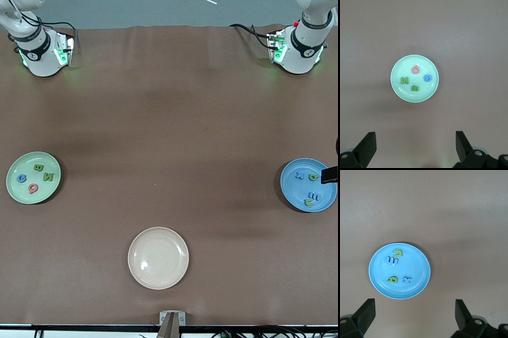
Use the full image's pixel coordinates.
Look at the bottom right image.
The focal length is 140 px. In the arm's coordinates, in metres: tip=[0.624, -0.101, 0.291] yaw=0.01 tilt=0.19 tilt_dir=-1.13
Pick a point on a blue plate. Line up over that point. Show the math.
Blue plate: pixel (415, 286)
Spot straight below the gripper: (413, 251)
Error right in the image ≈ 0.003 m
Error up in the image ≈ -0.125 m
Image right, in the arm's axes = (cos(yaw), sin(yaw)) = (cos(0.01), sin(0.01)) = (1.000, 0.010)
Image up, in the arm's axes = (-sin(yaw), cos(yaw)) = (-0.010, 1.000)
Move = error right × image right + error up × image up = 0.003 × (1.000, 0.010) + (-0.125) × (-0.010, 1.000) = (0.004, -0.125) m
Target = tip + move = (0.624, -0.101) + (0.004, -0.125) = (0.628, -0.226) m
Distance to move = √(0.004² + (-0.125)²) = 0.125 m
Lined up before the move (within 0.02 m)? 0.125 ≥ 0.02, so no
